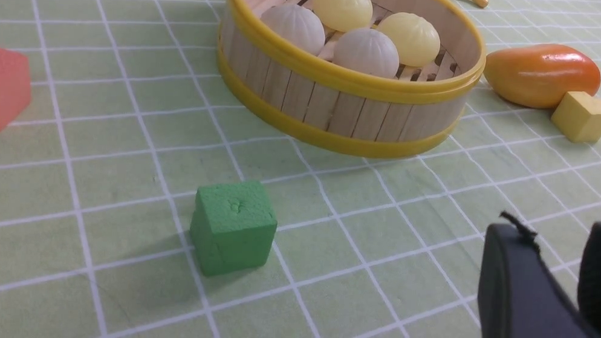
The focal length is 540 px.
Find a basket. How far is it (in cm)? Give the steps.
Position in the image: (361, 115)
Opposite edges: (225, 12), (466, 97)
Apparent size = √((466 - 225)² + (97 - 12)²) = 256 px
Actual size ≈ 19.2 cm
Distance = focal length · actual size / apparent size = 540 · 19.2 / 256 = 40.5 cm
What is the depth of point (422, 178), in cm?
40.1
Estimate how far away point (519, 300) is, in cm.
8.7
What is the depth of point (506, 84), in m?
0.504
